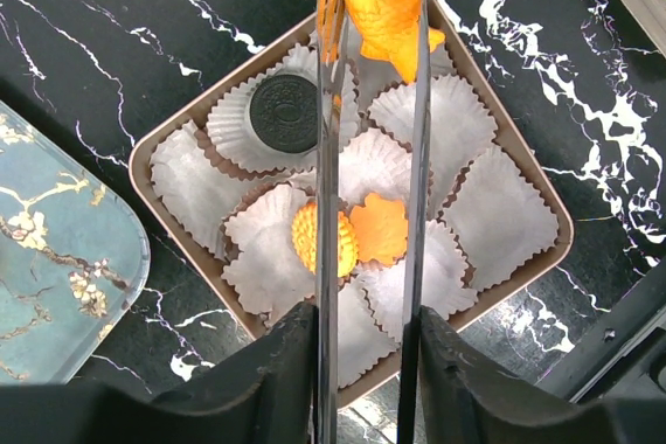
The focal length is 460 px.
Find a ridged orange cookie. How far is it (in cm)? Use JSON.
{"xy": [304, 235], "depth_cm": 27.2}
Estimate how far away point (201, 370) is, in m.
0.309
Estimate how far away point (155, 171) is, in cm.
25.7
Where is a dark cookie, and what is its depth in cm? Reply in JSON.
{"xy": [281, 111], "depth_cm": 26.9}
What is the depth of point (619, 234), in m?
0.315
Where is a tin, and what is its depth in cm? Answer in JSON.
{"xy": [143, 161], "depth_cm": 24.9}
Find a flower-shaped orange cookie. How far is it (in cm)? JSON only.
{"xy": [380, 228], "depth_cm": 27.9}
